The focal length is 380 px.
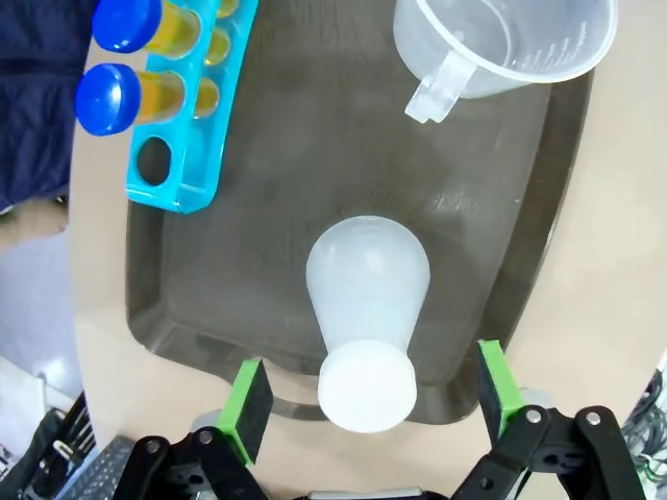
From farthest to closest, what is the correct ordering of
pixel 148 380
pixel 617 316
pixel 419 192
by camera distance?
pixel 148 380 → pixel 617 316 → pixel 419 192

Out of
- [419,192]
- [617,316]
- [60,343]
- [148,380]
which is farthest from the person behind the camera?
[60,343]

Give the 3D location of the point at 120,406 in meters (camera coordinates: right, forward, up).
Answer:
(-0.235, 0.343, -0.165)

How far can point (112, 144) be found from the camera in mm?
257

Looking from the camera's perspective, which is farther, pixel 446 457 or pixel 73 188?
pixel 446 457

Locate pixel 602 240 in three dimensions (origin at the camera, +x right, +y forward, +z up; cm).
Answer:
(21.3, 24.9, 1.2)

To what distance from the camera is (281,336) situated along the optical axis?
29.1 cm

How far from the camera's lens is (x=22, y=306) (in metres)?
1.459

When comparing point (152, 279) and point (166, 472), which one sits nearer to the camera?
point (166, 472)

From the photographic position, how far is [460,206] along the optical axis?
0.814ft

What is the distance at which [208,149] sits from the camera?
22.5 cm

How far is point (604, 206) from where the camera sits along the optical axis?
0.241 metres

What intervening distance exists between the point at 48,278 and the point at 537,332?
1.849 meters

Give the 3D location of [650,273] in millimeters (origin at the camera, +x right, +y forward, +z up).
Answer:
(281, 253, -16)

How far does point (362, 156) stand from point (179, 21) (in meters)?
0.142

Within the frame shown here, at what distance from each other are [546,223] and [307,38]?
0.657 feet

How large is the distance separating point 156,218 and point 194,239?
1.31 inches

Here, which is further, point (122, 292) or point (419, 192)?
point (122, 292)

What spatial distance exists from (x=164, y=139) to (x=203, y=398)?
0.793 feet

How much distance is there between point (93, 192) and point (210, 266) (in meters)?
0.125

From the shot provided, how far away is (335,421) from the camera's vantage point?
13.9 cm

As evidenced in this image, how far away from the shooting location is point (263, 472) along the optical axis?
0.351m

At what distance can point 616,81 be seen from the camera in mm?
210
